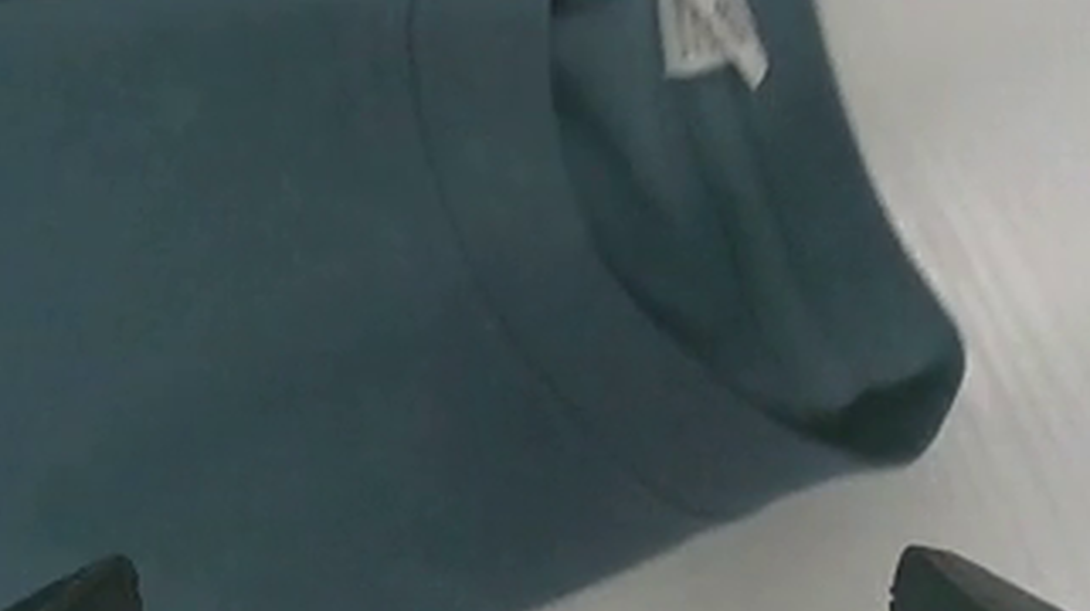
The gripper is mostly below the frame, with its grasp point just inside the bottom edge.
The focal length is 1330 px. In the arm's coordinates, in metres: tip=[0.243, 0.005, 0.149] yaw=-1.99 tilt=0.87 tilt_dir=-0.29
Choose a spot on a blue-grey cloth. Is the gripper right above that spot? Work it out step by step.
Blue-grey cloth: at (188, 171)
Spot straight below the gripper: (616, 496)
Gap right in the picture ≈ -0.078 m
Gap up in the picture ≈ 0.065 m
Picture right, in the arm's axes = (cos(yaw), sin(yaw)) = (cos(-1.99), sin(-1.99)) = (-0.407, -0.913)
Picture up, in the arm's axes = (-sin(yaw), cos(yaw)) = (0.913, -0.407)
Move = gap right × picture right + gap up × picture up = -0.078 × (-0.407, -0.913) + 0.065 × (0.913, -0.407) = (0.091, 0.045) m
Goal = tip + move = (0.243, 0.005) + (0.091, 0.045) = (0.334, 0.050) m
Length of the move = √(0.091² + 0.045²) = 0.102 m
Lined up (within 0.02 m)? 0.102 ≥ 0.02, so no
